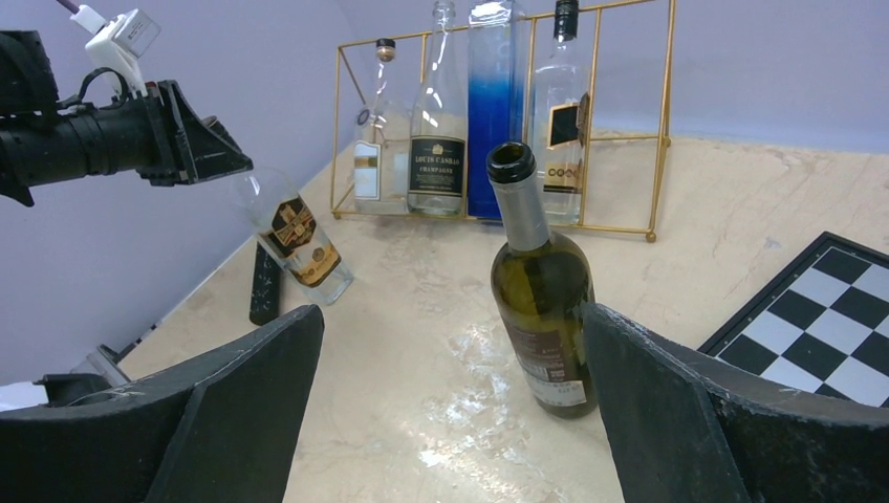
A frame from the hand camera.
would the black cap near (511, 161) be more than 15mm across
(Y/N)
Y
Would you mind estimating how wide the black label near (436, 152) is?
74mm
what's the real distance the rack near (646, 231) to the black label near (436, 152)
290mm
